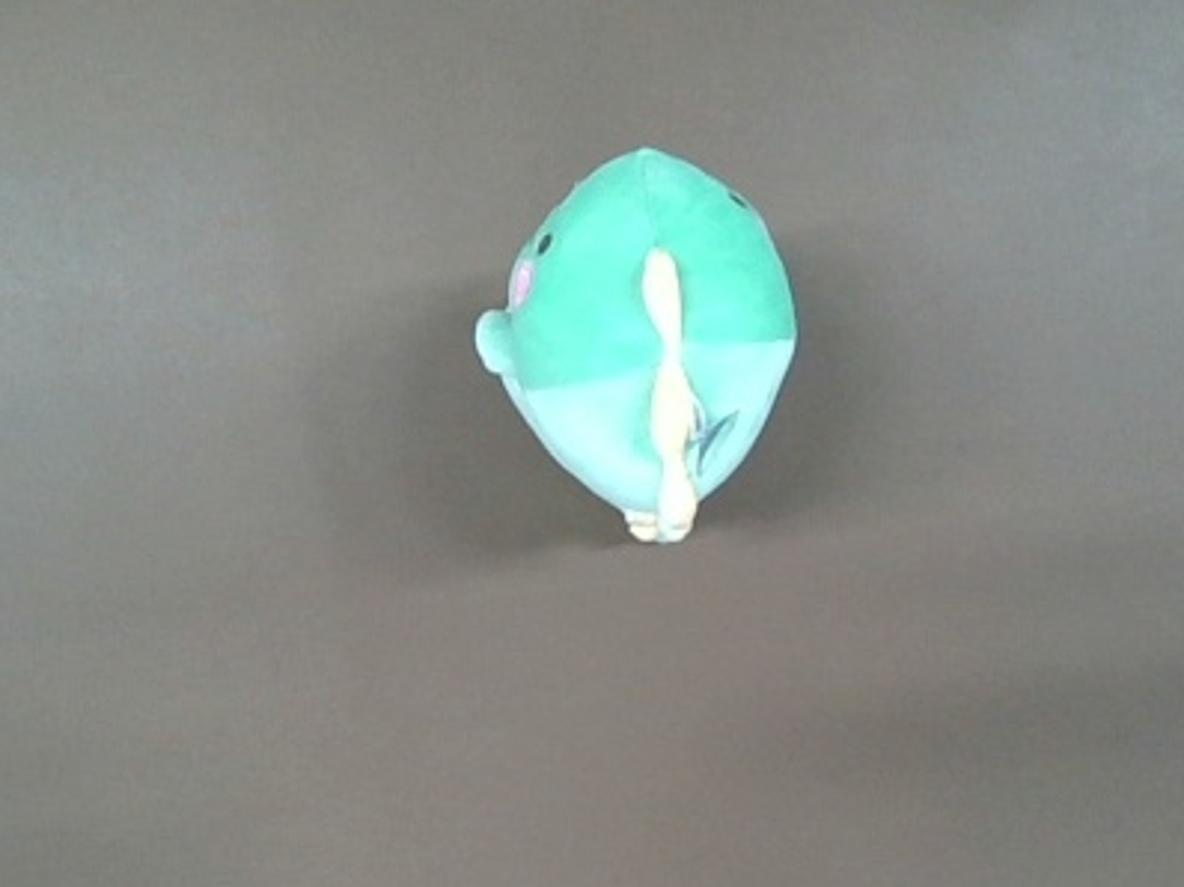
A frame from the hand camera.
Hey, how wide's the plush?
Options: 11 cm | 24 cm
Answer: 11 cm
what depth is the plush at
Options: 38 cm | 20 cm
Answer: 38 cm
